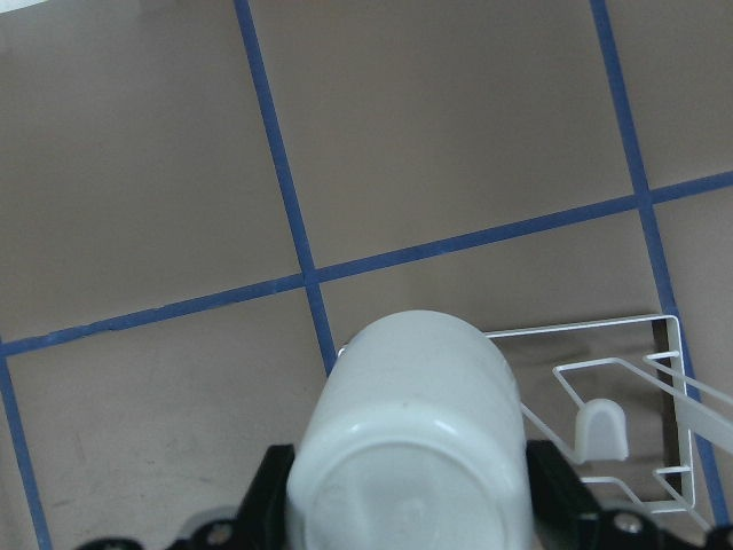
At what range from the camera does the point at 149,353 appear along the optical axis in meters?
0.381

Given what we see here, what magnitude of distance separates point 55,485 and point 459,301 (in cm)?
32.4

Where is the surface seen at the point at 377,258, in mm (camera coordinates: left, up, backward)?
(-3, 9, -371)

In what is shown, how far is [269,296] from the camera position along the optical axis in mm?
375

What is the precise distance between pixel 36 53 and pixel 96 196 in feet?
0.371

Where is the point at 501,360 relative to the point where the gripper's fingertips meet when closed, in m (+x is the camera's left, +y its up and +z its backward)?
(-0.032, 0.030, -0.020)

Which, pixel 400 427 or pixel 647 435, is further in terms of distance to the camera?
pixel 647 435

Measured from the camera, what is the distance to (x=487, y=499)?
120 millimetres

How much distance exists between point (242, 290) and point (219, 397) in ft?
0.257

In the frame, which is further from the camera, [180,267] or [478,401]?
[180,267]

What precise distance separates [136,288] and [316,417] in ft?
0.942

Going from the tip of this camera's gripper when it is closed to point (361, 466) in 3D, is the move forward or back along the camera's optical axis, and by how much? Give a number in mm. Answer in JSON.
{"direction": "back", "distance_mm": 37}

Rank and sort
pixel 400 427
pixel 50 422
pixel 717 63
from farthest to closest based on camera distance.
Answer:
1. pixel 50 422
2. pixel 717 63
3. pixel 400 427

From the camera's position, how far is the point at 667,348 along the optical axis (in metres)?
0.361

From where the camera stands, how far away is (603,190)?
361 millimetres

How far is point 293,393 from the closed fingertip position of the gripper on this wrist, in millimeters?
228

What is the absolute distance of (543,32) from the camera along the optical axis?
361 mm

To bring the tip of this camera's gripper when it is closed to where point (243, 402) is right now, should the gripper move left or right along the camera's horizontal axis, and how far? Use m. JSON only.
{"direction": "left", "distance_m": 0.103}

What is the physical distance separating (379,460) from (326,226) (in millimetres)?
263

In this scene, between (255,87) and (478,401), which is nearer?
(478,401)

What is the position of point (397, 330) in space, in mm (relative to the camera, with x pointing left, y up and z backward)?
(-8, -19, -170)

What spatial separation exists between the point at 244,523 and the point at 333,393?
0.137ft

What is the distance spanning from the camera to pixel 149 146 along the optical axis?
0.377 meters

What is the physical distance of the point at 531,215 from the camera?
0.365 meters

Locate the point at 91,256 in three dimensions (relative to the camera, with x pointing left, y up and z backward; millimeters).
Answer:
(203, 11, -381)

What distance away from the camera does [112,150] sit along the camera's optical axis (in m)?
0.379

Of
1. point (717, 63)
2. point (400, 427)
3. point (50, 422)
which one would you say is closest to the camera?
point (400, 427)
